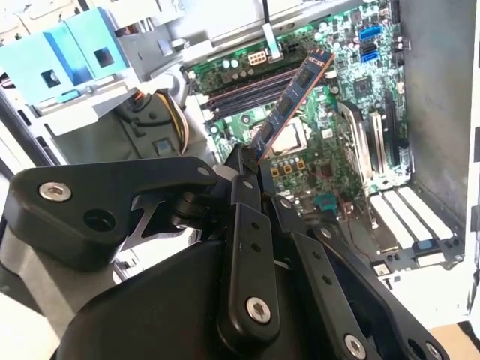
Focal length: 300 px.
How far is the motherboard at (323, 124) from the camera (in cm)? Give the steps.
Real span ~ 24.3 cm
Opposite edges: (291, 33), (353, 209)
Span in pixels = sqrt((353 - 291)**2 + (209 - 33)**2) = 187 px
Distance = focal length * real span / span in pixels = 300 * 24.3 / 187 = 39.0 cm
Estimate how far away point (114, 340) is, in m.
0.05
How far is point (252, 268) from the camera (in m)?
0.07
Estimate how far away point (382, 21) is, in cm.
31.9
